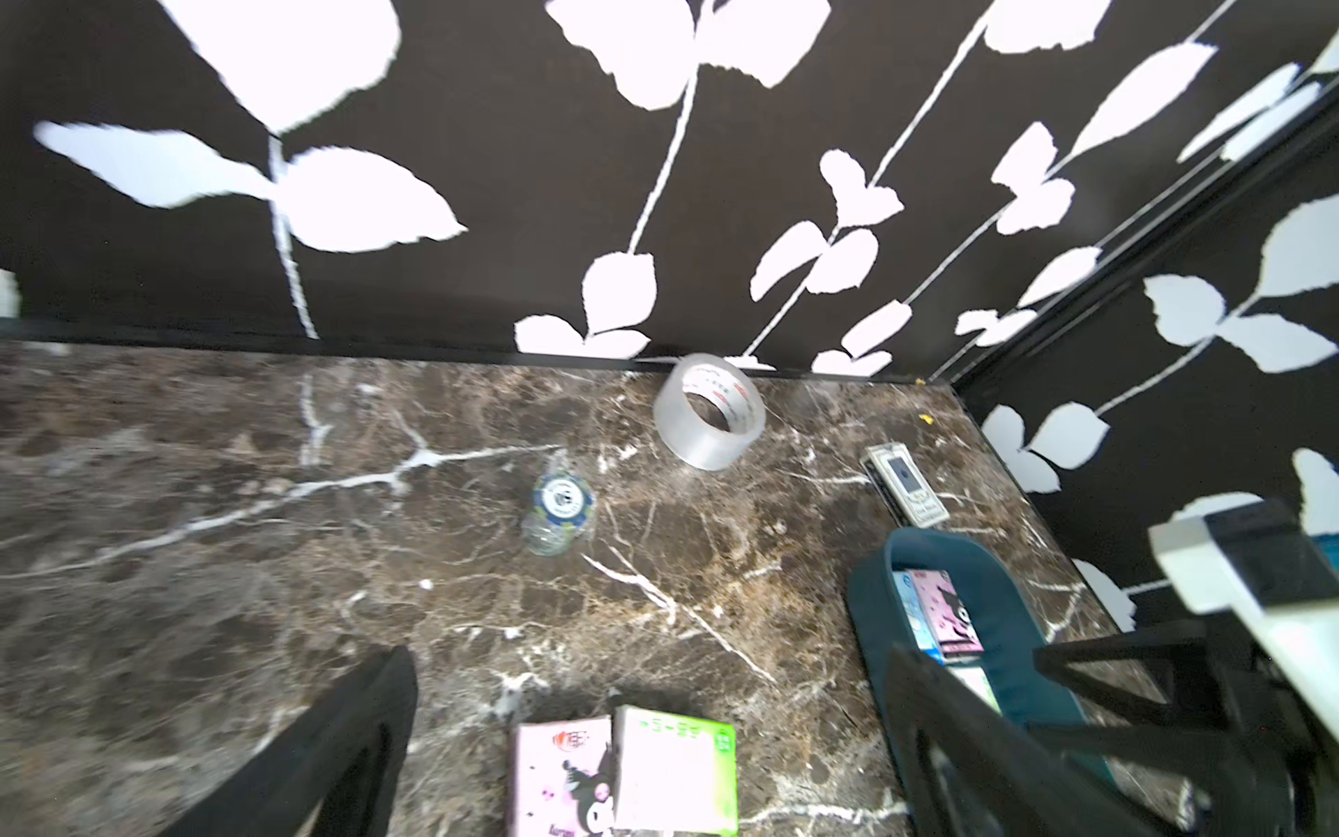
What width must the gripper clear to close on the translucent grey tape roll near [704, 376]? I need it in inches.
3.7 inches
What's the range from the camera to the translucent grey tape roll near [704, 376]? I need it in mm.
475 millimeters
